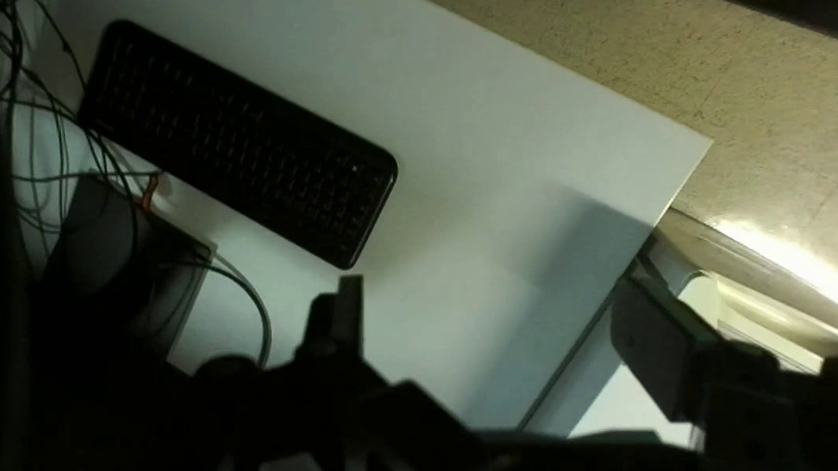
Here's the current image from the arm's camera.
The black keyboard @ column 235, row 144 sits 76.5 centimeters from the camera.
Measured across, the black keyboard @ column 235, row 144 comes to 16.3 centimeters.
